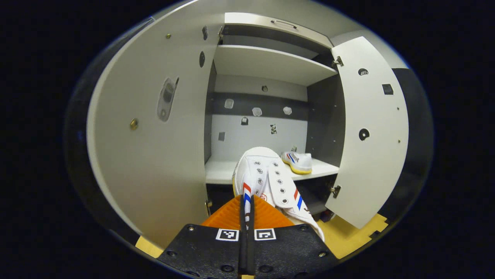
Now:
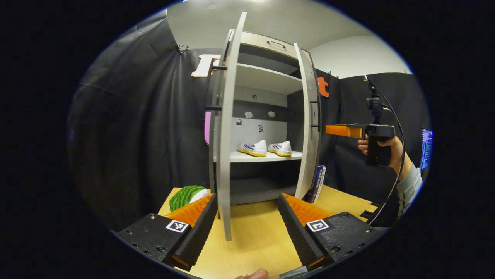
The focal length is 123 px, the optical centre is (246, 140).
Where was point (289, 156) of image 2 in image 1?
[307, 174]
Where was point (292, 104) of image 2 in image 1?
[316, 98]
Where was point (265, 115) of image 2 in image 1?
[279, 112]
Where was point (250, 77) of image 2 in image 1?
[258, 64]
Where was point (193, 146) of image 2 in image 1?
hidden
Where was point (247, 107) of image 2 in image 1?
[255, 102]
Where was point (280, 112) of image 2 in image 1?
[299, 108]
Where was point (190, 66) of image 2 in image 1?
hidden
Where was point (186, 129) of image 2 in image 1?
hidden
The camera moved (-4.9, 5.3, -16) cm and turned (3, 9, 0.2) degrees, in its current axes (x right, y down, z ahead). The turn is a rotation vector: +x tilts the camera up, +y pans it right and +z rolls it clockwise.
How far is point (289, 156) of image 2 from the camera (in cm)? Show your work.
Same point in image 1: (307, 174)
Lens distortion: too large to triangulate
Estimated depth ≈ 50.2 cm
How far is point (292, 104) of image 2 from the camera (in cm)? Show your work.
Same point in image 1: (316, 98)
Lens distortion: too large to triangulate
Estimated depth ≈ 70.6 cm
